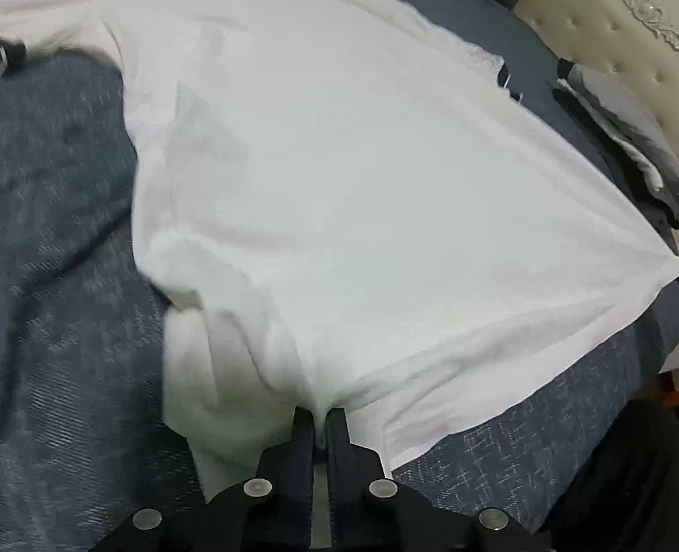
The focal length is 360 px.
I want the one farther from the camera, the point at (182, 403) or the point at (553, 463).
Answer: the point at (553, 463)
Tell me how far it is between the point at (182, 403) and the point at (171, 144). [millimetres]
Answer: approx. 133 mm
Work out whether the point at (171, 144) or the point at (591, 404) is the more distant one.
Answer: the point at (591, 404)
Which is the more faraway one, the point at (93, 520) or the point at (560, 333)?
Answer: the point at (560, 333)
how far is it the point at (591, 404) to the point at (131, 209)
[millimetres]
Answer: approx. 364 mm
